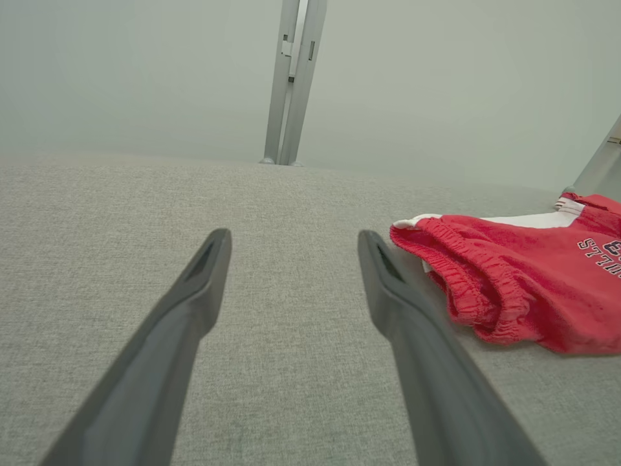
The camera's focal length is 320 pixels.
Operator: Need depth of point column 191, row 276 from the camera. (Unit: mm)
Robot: It's roughly 85 millimetres from the lens.
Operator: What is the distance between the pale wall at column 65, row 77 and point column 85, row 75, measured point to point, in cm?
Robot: Just about 4 centimetres.
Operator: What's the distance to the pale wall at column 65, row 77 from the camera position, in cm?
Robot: Close to 55 centimetres.
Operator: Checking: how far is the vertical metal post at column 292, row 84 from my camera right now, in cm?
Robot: It's roughly 67 centimetres from the lens.
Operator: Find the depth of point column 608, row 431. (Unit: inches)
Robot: Looks like 8 inches.
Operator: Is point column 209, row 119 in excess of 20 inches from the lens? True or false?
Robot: true
